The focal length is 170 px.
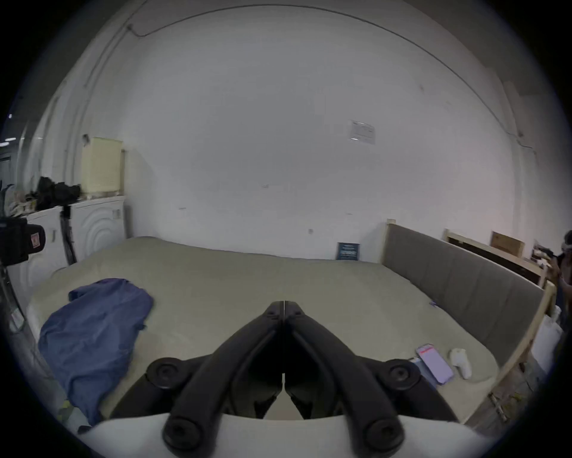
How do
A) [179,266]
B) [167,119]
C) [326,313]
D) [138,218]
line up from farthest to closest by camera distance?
[138,218], [167,119], [179,266], [326,313]

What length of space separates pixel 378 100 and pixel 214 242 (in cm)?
175.0

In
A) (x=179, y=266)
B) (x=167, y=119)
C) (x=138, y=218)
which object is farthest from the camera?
(x=138, y=218)

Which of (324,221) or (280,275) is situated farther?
(324,221)

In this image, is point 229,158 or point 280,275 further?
point 229,158

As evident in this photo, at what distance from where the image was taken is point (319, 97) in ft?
3.287

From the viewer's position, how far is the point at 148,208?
1.147 meters

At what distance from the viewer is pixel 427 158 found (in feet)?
3.506

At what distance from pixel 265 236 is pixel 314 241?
348 mm

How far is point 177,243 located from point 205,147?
78.6cm

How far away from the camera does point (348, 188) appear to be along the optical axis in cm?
112.7

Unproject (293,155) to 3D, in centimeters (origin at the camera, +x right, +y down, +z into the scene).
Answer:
(5.1, -50.4, 108.8)

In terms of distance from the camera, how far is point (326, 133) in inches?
41.61

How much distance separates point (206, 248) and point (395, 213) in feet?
4.893

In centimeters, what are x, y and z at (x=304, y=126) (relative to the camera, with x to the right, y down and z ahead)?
(12.8, -72.4, 104.8)

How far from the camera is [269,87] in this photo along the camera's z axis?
38.58 inches

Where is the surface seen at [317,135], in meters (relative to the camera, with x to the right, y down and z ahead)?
(0.219, -0.660, 1.060)

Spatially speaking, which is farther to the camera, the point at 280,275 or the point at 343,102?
the point at 343,102

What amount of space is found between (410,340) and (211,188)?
4.572ft

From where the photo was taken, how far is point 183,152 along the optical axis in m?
1.066

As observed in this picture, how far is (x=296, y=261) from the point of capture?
113.1 cm

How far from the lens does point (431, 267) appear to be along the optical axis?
662 mm

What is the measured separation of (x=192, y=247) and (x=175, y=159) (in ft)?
2.298
